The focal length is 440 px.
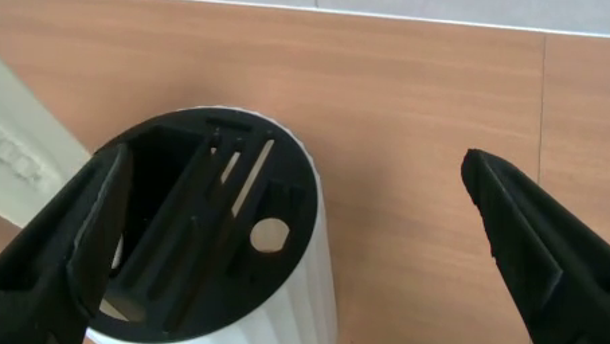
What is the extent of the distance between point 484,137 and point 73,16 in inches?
28.84

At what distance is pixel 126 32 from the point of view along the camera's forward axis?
2.415 ft

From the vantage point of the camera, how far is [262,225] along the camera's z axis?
224 millimetres

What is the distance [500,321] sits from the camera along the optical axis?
1.238ft

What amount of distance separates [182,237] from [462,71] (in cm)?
47.6

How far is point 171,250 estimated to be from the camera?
21.0 centimetres

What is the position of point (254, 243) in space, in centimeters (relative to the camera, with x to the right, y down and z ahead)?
(-2.6, 3.7, 22.2)

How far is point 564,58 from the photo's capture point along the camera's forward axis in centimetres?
56.2

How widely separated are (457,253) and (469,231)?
0.094 ft

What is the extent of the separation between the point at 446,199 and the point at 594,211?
5.27 inches

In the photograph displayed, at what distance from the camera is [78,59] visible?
2.367 feet

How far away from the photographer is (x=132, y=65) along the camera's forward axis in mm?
690

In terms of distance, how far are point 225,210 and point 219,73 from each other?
0.463 m

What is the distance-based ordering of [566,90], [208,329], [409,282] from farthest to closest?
[566,90]
[409,282]
[208,329]

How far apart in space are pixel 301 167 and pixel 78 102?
21.20 inches

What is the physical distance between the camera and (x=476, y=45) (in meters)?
0.590

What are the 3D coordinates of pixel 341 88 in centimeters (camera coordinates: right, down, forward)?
(4.8, -11.3, 59.8)

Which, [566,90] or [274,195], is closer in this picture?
[274,195]

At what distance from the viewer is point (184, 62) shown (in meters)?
0.678

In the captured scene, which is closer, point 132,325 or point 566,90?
point 132,325

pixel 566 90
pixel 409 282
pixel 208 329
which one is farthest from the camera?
pixel 566 90

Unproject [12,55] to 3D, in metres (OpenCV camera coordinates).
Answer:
(-0.529, -0.211, 0.748)

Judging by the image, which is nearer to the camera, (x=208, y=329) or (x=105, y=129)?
(x=208, y=329)
